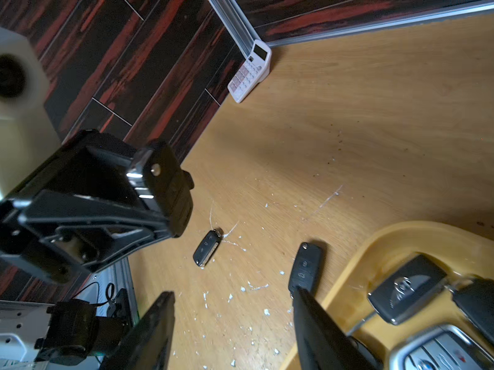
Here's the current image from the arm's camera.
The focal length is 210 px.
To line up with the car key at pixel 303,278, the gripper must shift right.
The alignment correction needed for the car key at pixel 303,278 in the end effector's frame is 9 cm to the right and 12 cm down.
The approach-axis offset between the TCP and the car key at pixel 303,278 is 12 cm.
